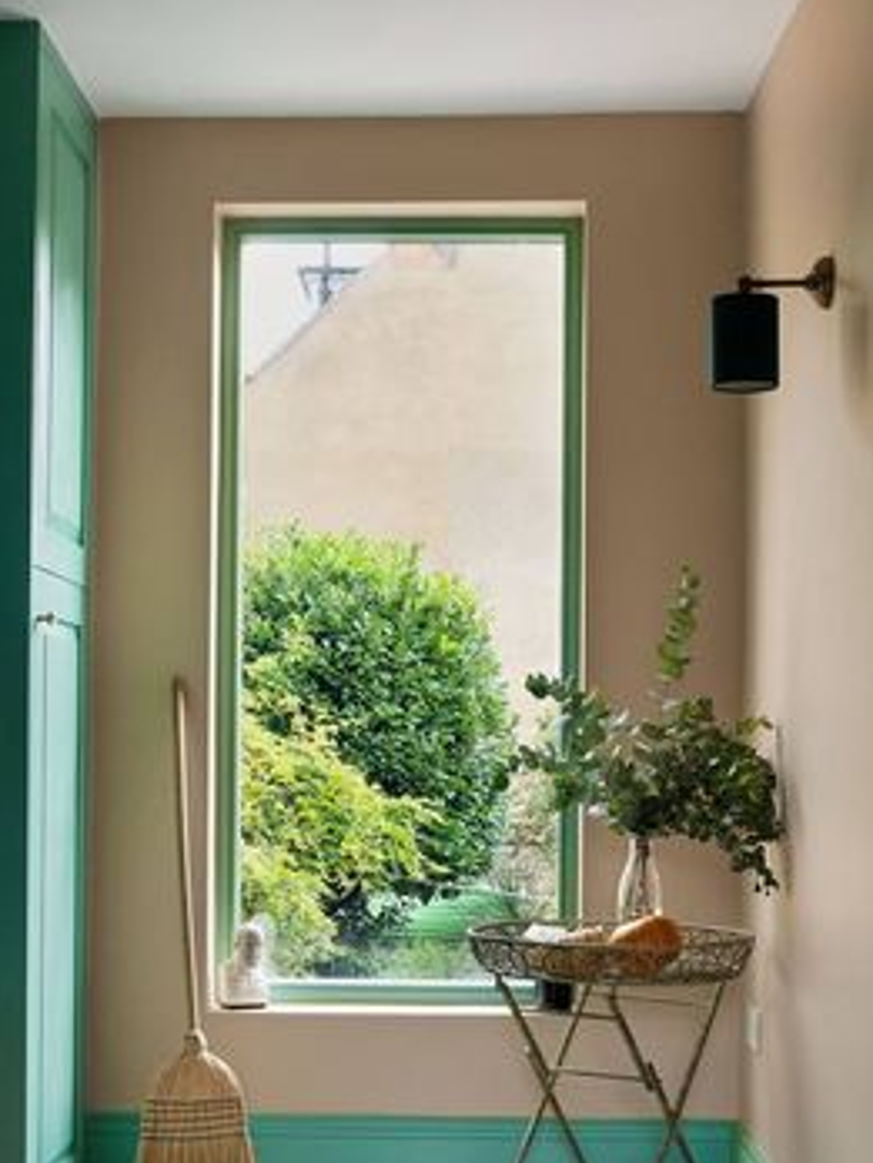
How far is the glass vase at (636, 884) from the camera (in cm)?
418.8
